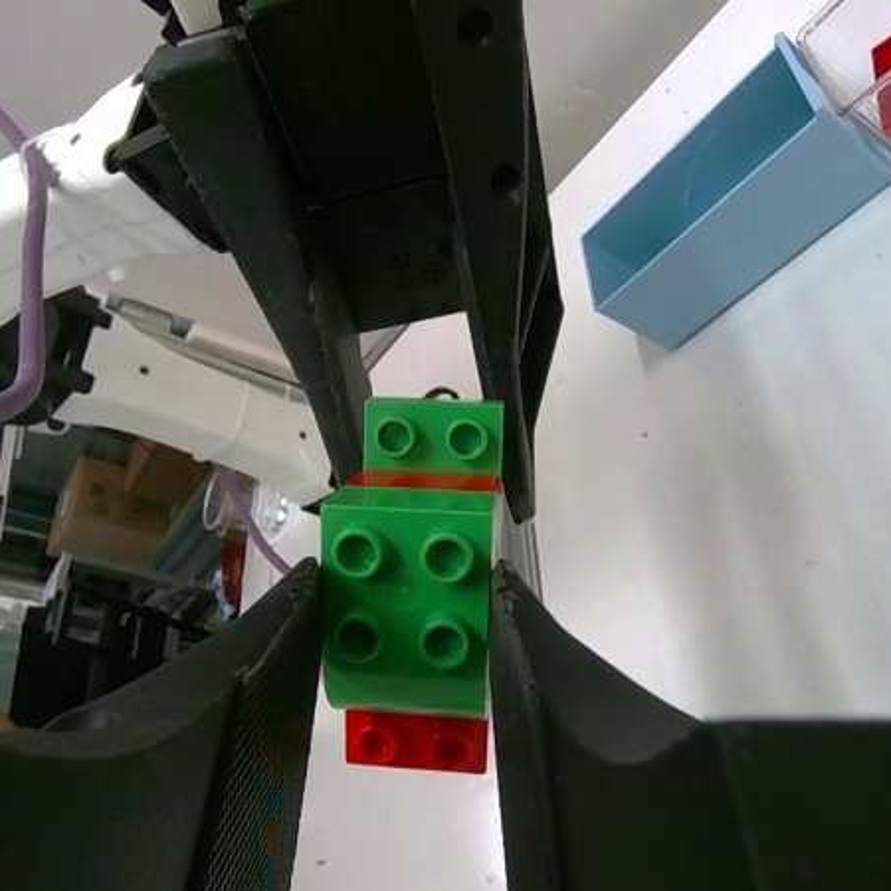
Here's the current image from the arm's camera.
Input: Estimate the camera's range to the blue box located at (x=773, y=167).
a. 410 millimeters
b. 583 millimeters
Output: a.
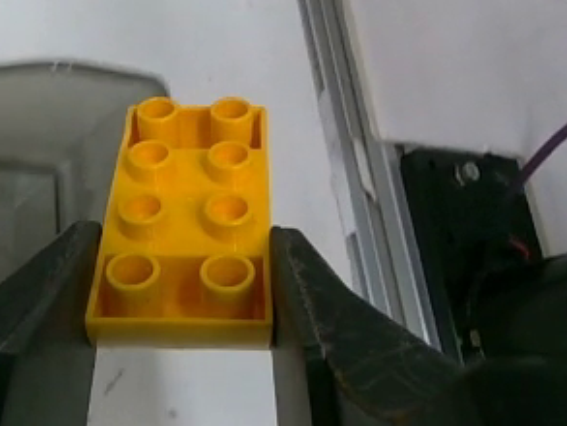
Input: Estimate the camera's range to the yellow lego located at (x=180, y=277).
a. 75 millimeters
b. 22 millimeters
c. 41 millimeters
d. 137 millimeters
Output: d.
